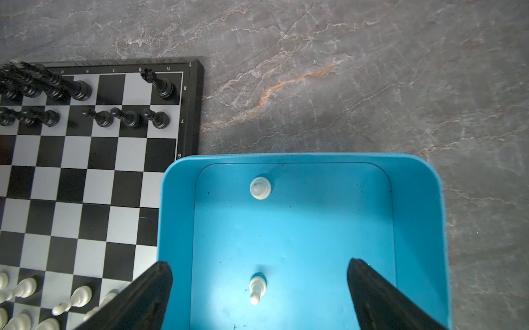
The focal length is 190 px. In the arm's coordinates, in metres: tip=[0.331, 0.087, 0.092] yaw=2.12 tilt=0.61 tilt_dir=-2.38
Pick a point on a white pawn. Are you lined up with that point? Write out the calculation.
White pawn: pixel (81, 296)
Where the gripper would land if lowered vertically: (269, 233)
Error right in the image ≈ -0.171 m
Error up in the image ≈ -0.051 m
Image right, in the arm's axes = (cos(yaw), sin(yaw)) = (cos(2.12), sin(2.12)) = (-0.522, 0.853)
Image up, in the arm's axes = (-sin(yaw), cos(yaw)) = (-0.853, -0.522)
Move = error right * image right + error up * image up = -0.171 * (-0.522, 0.853) + (-0.051) * (-0.853, -0.522) = (0.133, -0.119) m
New position = tip + move = (0.331, 0.087) + (0.133, -0.119) = (0.464, -0.032) m
Length of the move = sqrt(0.133^2 + (-0.119)^2) = 0.178 m
Lined up (within 0.02 m)? 0.178 >= 0.02, so no
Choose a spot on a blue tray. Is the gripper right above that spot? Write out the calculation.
Blue tray: pixel (346, 206)
Where the gripper would land if lowered vertically: (269, 233)
Error right in the image ≈ 0.070 m
Error up in the image ≈ 0.023 m
Image right, in the arm's axes = (cos(yaw), sin(yaw)) = (cos(2.12), sin(2.12)) = (-0.522, 0.853)
Image up, in the arm's axes = (-sin(yaw), cos(yaw)) = (-0.853, -0.522)
Move = error right * image right + error up * image up = 0.070 * (-0.522, 0.853) + 0.023 * (-0.853, -0.522) = (-0.056, 0.048) m
New position = tip + move = (0.331, 0.087) + (-0.056, 0.048) = (0.275, 0.135) m
Length of the move = sqrt((-0.056)^2 + 0.048^2) = 0.074 m
Lined up (within 0.02 m)? 0.074 >= 0.02, so no
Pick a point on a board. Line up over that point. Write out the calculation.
Board: pixel (81, 173)
Where the gripper would land if lowered vertically: (269, 233)
Error right in the image ≈ -0.190 m
Error up in the image ≈ 0.055 m
Image right, in the arm's axes = (cos(yaw), sin(yaw)) = (cos(2.12), sin(2.12)) = (-0.522, 0.853)
Image up, in the arm's axes = (-sin(yaw), cos(yaw)) = (-0.853, -0.522)
Move = error right * image right + error up * image up = -0.190 * (-0.522, 0.853) + 0.055 * (-0.853, -0.522) = (0.052, -0.191) m
New position = tip + move = (0.331, 0.087) + (0.052, -0.191) = (0.383, -0.104) m
Length of the move = sqrt(0.052^2 + (-0.191)^2) = 0.198 m
Lined up to begin with (within 0.02 m)? 0.198 >= 0.02, so no
